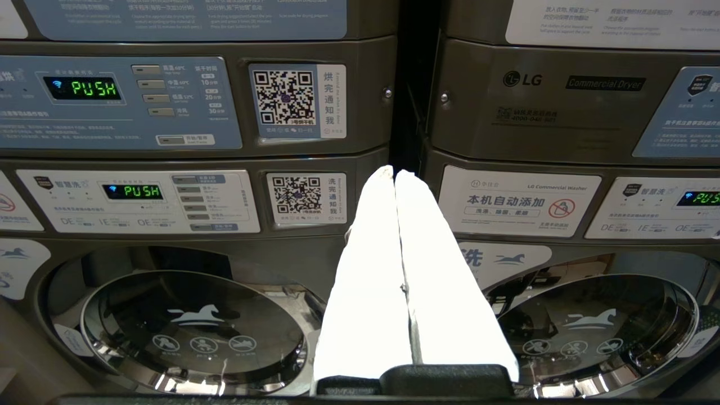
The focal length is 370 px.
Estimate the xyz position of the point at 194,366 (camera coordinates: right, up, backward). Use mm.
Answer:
(-350, -337, -775)

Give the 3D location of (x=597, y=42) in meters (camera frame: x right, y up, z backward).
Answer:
(0.226, 0.157, -0.350)

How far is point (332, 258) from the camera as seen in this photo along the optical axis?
1.859 feet

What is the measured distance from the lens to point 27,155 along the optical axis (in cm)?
43.2

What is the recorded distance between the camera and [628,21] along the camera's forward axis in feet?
1.107

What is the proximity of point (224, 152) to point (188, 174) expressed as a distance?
5.8 cm

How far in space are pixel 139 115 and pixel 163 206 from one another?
0.422ft

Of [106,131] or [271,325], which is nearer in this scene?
[106,131]

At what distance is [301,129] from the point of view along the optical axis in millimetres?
420

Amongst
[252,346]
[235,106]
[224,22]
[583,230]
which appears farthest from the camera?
[252,346]

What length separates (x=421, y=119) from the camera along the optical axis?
0.466 meters

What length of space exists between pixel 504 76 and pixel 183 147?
0.357 metres

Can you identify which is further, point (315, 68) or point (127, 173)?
point (127, 173)

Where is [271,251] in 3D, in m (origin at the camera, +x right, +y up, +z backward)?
(-0.131, -0.066, -0.544)

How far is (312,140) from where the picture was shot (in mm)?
428

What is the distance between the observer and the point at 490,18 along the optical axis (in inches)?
13.57

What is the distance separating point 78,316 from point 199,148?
1.601 feet

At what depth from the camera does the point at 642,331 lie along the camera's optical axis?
0.704 meters

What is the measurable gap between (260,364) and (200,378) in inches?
5.72

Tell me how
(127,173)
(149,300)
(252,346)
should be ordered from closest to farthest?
(127,173) < (149,300) < (252,346)

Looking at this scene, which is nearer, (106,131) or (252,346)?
(106,131)

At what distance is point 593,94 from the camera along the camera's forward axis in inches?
15.01

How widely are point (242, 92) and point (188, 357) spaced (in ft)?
2.000
